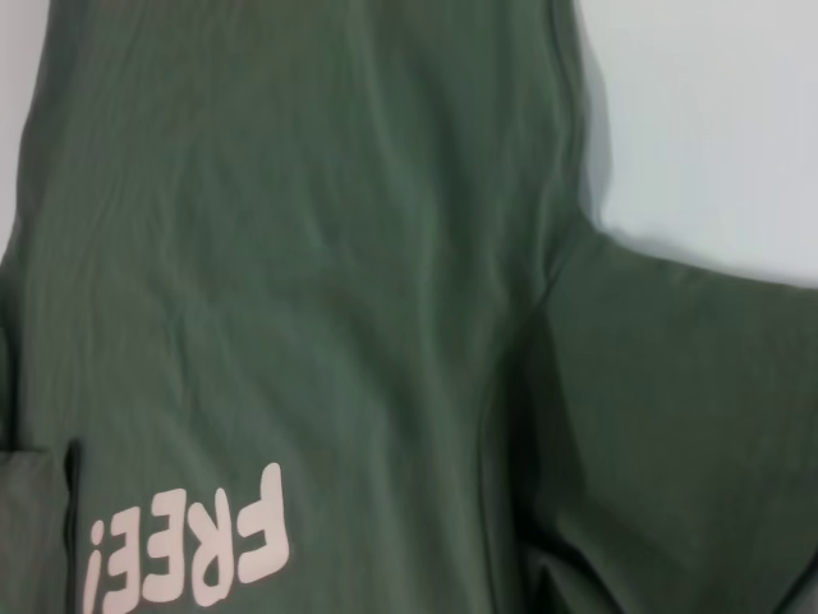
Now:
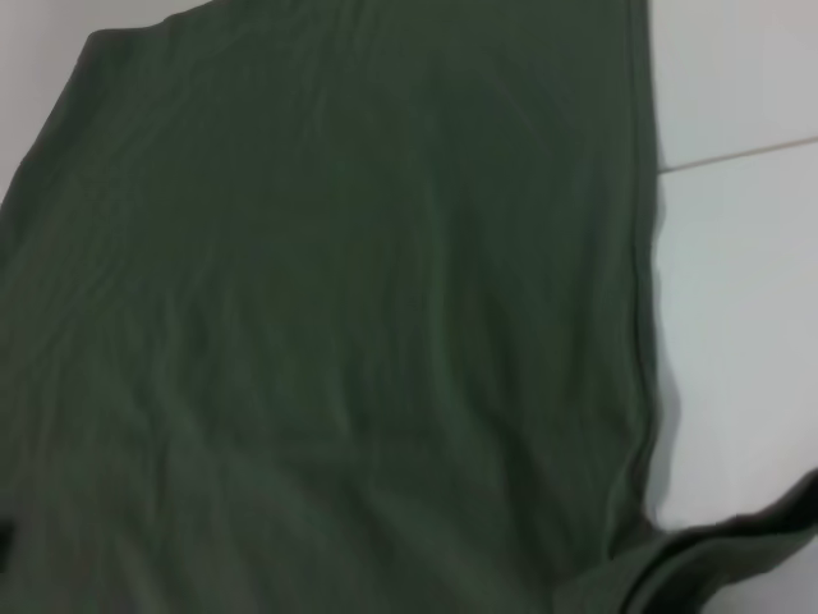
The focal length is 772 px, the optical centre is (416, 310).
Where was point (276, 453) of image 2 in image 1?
[267, 289]
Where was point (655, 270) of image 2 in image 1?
out of view
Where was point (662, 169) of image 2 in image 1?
out of view
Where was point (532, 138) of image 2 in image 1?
out of view
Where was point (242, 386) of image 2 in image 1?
[230, 243]
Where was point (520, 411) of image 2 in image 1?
[465, 162]
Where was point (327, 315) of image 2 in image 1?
[288, 150]
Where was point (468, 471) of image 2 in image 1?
[427, 236]
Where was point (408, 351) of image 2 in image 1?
[360, 151]
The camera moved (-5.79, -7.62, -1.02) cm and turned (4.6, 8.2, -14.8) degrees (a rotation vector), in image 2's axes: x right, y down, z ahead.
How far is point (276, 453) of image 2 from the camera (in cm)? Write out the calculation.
In image 1: (267, 289)
Lens distortion: small
Without the rotation = (267, 289) rotated by (-4.6, -8.2, 14.8) degrees = (152, 297)
Shift in y = 297 − 453 = -156 px
Pixels from centre = 297 − 310 = -13 px
Depth = (focal length × move down − pixels from centre × move ahead) ÷ shift = (772 × (-7.62) − (-13) × (-1.02)) ÷ (-156) = (-5882.64 − 13.26) ÷ (-156) = -5895.9 ÷ (-156) = 37.8 cm
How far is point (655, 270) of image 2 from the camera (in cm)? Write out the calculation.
In image 1: out of view, so can't triangulate
Estimated depth ≈ 33.3 cm
